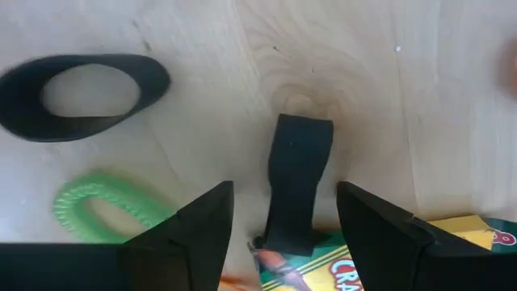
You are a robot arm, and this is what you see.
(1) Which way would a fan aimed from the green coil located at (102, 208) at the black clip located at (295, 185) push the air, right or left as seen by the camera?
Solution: Right
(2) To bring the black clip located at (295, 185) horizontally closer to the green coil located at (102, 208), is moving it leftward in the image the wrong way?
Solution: No
